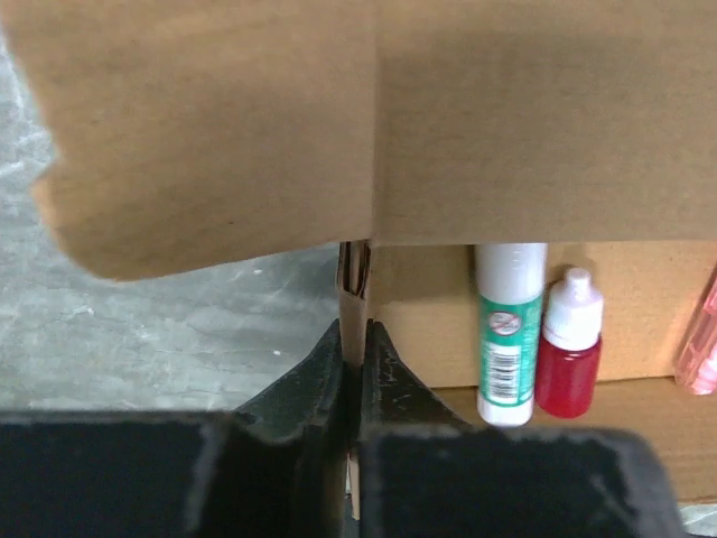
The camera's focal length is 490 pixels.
From the camera, how far is the surface at [529, 321], in millimetres?

Maybe 144 mm.

What's the camera's distance to the surface at [565, 85], in millimetres?

Approximately 80 mm.

Of the surface at [421, 470] and the surface at [14, 165], which one is farther from the camera?

My answer is the surface at [14, 165].

How far from the camera would you say the surface at [379, 198] is, in millimetres?

It's about 88 mm away.

What's the distance to the surface at [539, 133] from the camera position, in millimetres?

About 84 mm from the camera.

camera to the surface at [612, 135] distance pls
(in millimetres)

About 85 mm.

So how far is the surface at [421, 470] from the surface at [379, 198], in millimetres?

My estimate is 63 mm.

